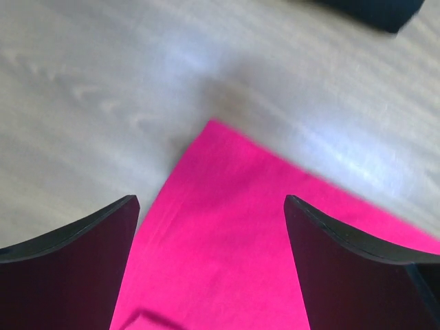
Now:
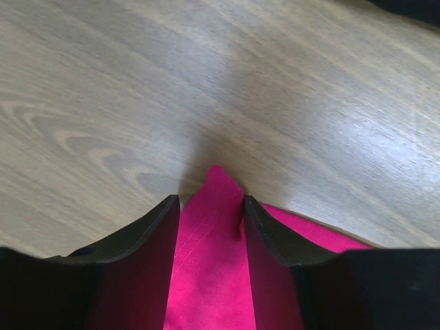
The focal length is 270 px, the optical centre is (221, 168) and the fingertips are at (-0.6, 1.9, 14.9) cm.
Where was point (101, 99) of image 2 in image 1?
[113, 60]
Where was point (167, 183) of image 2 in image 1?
[166, 126]
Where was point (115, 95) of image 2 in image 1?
[124, 57]
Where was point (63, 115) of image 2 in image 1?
[81, 73]
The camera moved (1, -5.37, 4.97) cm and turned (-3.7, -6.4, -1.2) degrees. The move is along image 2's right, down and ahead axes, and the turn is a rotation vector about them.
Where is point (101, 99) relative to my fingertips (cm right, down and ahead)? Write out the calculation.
In image 1: (113, 60)
Lens distortion: small
With the camera's turn undone = (113, 60) rotated by (3.7, 6.4, 1.2) degrees = (147, 42)
Parallax in y = 42 - 99 = -57 px
Pixels from centre = 42 - 168 = -126 px
Depth = (focal length · move down - pixels from centre · move ahead) / parallax = (270 · (-5.37) - (-126) · 4.97) / (-57) = (-1449.9 - (-626.22)) / (-57) = -823.68 / (-57) = 14.5 cm
Right of the camera = (x - centre x) · depth / focal length = (101 - 221) · 14.5 / 270 = -6.4 cm
Down from the camera = (y - centre y) · depth / focal length = (99 - 168) · 14.5 / 270 = -3.7 cm
From the fingertips = (right, down, depth) - fingertips = (-6.4, -3.7, 14.5) - (-0.6, 1.9, 14.9) = (-5.8, -5.6, -0.4) cm
Is that point where the fingertips would close? no
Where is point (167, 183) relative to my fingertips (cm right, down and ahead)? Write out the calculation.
In image 1: (166, 126)
Lens distortion: small
With the camera's turn undone = (166, 126) rotated by (3.7, 6.4, 1.2) degrees = (197, 108)
Parallax in y = 108 - 183 = -75 px
Pixels from centre = 108 - 168 = -60 px
Depth = (focal length · move down - pixels from centre · move ahead) / parallax = (270 · (-5.37) - (-60) · 4.97) / (-75) = (-1449.9 - (-298.2)) / (-75) = -1151.7 / (-75) = 15.4 cm
Right of the camera = (x - centre x) · depth / focal length = (167 - 221) · 15.4 / 270 = -3.1 cm
Down from the camera = (y - centre y) · depth / focal length = (183 - 168) · 15.4 / 270 = 0.9 cm
From the fingertips = (right, down, depth) - fingertips = (-3.1, 0.9, 15.4) - (-0.6, 1.9, 14.9) = (-2.5, -1.0, 0.5) cm
Is that point where the fingertips would close? maybe
